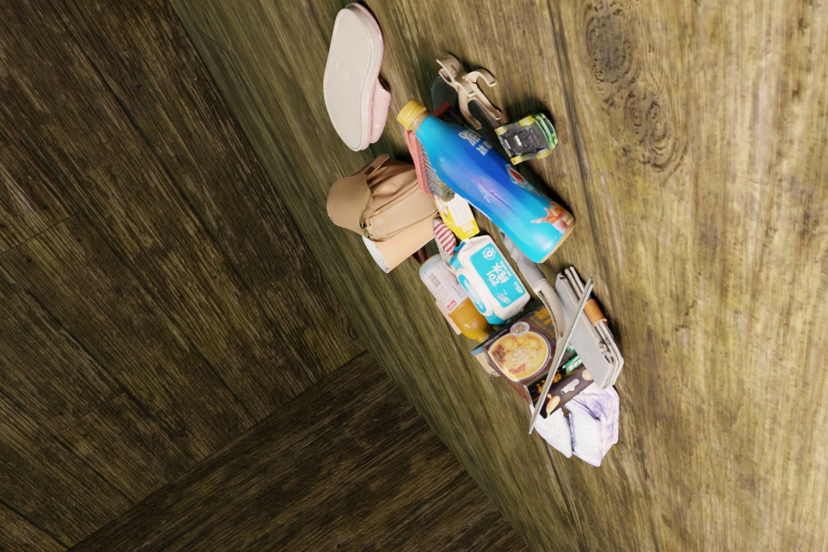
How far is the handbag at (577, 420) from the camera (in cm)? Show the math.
Edges: (535, 425), (619, 425)
Real size: about 12.2 cm
Apparent size = 619 - 535 = 84 px
Focal length: about 700 px
Distance = focal length * real size / apparent size = 700 * 12.2 / 84 = 101.7 cm
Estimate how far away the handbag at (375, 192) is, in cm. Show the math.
Edges: (330, 219), (415, 170)
Real size: about 15.5 cm
Apparent size = sqrt((415 - 330)^2 + (219 - 170)^2) = 98 px
Distance = focal length * real size / apparent size = 700 * 15.5 / 98 = 110.7 cm
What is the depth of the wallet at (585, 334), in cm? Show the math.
Edges: (556, 278), (616, 381)
Real size: about 14.3 cm
Apparent size = sqrt((616 - 556)^2 + (381 - 278)^2) = 119 px
Distance = focal length * real size / apparent size = 700 * 14.3 / 119 = 84.1 cm
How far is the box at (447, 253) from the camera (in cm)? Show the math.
Edges: (435, 218), (462, 289)
Real size: about 12.4 cm
Apparent size = sqrt((462 - 435)^2 + (289 - 218)^2) = 76 px
Distance = focal length * real size / apparent size = 700 * 12.4 / 76 = 114.2 cm
